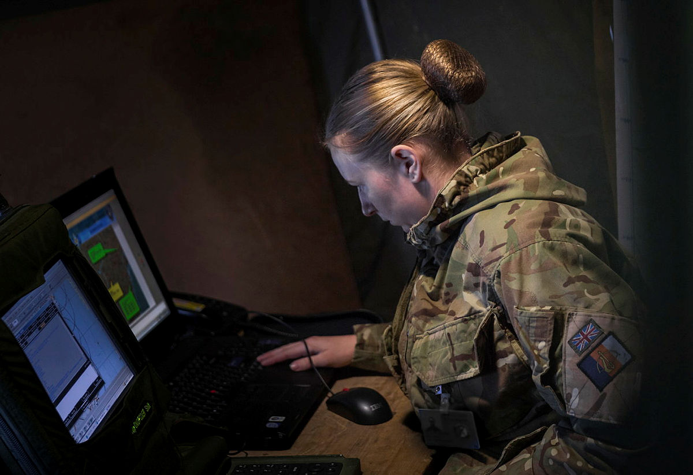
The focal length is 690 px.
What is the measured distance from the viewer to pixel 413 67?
1.21 metres

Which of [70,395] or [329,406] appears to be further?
[329,406]

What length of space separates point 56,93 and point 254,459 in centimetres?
112

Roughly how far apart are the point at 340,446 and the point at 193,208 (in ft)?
3.60

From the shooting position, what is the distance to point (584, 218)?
107 centimetres

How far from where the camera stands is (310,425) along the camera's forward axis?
125 centimetres

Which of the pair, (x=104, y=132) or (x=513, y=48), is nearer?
(x=513, y=48)

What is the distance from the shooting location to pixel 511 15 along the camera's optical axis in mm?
1479

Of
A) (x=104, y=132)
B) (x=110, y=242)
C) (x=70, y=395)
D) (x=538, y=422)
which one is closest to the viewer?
(x=70, y=395)

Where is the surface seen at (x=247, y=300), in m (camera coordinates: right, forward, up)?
(-0.32, 2.20, -0.20)

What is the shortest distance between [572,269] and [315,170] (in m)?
1.13

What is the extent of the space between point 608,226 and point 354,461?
0.78 metres

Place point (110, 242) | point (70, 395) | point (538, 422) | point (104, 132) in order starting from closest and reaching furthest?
point (70, 395) < point (538, 422) < point (110, 242) < point (104, 132)

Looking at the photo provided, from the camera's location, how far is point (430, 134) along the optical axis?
1158mm

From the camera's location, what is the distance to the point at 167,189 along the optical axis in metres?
2.03

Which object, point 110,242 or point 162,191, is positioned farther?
point 162,191

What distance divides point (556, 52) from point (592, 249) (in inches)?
23.1

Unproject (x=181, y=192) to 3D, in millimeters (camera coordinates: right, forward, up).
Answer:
(-489, 2043, 133)

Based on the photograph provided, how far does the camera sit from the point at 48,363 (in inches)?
34.8

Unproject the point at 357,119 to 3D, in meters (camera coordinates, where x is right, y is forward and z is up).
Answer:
(0.02, 1.17, 0.20)

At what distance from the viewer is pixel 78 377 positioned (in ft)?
3.09

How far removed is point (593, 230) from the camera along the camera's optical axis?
105 cm

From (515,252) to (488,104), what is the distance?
25.7 inches
